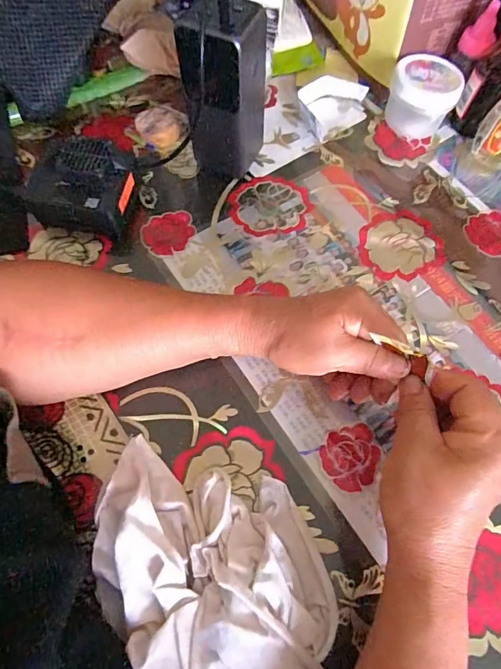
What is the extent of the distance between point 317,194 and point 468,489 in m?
0.29

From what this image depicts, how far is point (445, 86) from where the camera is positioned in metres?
0.39

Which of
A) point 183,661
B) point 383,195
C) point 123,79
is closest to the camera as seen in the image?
point 183,661

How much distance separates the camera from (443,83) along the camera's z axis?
390mm

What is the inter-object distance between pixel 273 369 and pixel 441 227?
0.21 meters

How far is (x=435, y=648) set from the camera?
0.623 feet

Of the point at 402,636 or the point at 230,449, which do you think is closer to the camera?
the point at 402,636

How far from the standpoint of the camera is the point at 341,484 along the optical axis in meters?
0.29

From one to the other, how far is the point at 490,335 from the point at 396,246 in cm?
11.1

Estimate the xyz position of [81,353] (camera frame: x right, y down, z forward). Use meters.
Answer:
(-0.108, 0.013, 0.273)

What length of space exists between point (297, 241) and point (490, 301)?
176 mm

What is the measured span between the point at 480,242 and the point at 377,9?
241 mm

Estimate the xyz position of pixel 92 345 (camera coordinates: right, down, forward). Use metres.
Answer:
(-0.101, 0.007, 0.273)

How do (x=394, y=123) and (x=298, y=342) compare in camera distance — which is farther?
(x=394, y=123)

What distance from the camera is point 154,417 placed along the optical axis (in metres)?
0.31

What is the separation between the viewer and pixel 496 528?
0.28m

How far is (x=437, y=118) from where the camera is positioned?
401mm

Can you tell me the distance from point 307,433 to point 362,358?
0.08 m

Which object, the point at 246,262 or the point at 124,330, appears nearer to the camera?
the point at 124,330

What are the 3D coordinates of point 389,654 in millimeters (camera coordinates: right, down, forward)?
(70, 160, 203)

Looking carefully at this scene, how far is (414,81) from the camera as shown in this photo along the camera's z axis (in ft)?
1.26

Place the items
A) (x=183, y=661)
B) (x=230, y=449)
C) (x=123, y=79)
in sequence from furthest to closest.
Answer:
(x=123, y=79)
(x=230, y=449)
(x=183, y=661)

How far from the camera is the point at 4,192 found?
0.38 meters
